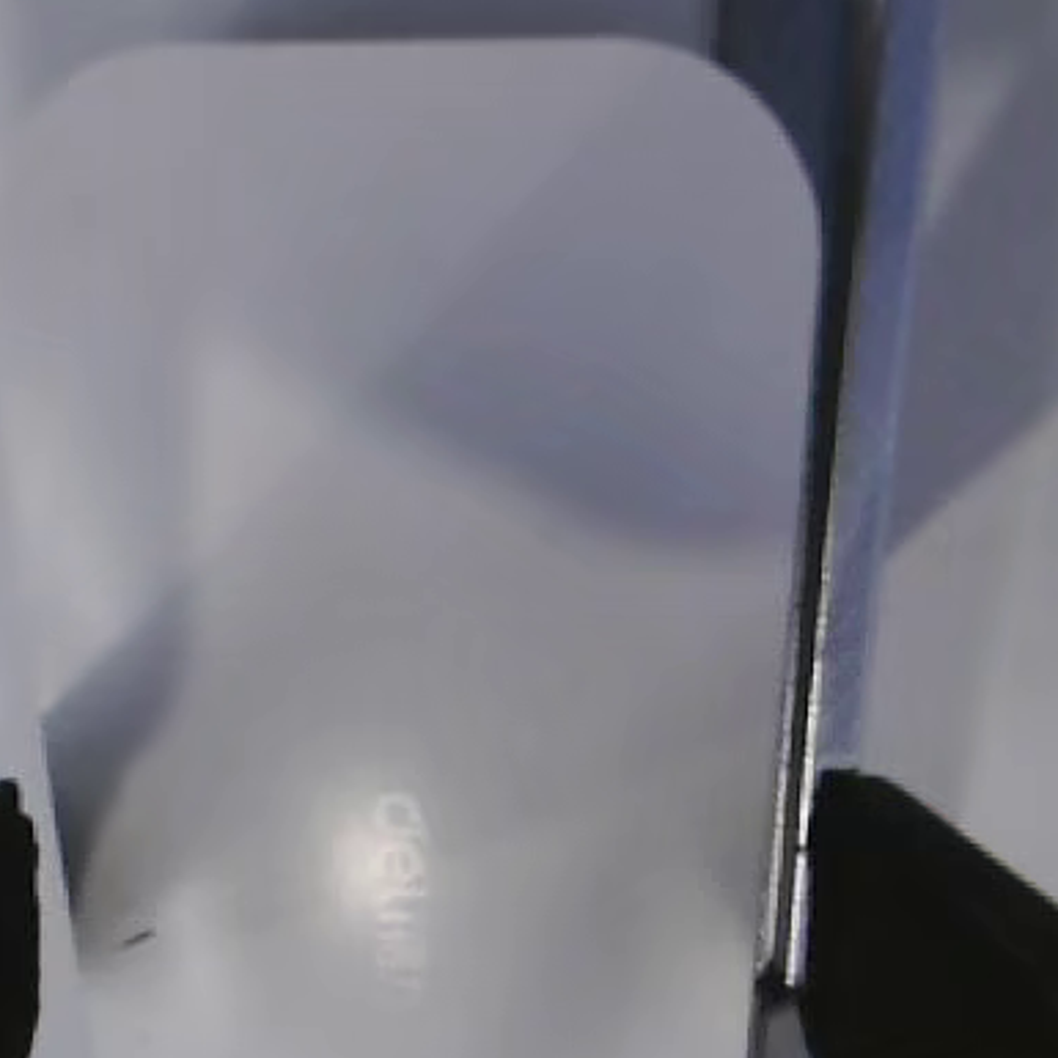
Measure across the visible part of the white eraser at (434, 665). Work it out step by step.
True span ≈ 6.1 cm
Edge pixels: (42, 665), (787, 665)
Span in pixels = 787 - 42 = 745 px
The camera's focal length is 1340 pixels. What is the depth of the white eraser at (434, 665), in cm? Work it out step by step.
Distance = focal length * true span / span in pixels = 1340 * 6.1 / 745 = 11.0 cm
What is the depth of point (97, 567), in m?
0.11
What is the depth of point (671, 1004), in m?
0.12
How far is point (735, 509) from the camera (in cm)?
10.5
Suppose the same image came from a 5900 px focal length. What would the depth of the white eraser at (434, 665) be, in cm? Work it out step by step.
Distance = focal length * true span / span in pixels = 5900 * 6.1 / 745 = 48.3 cm
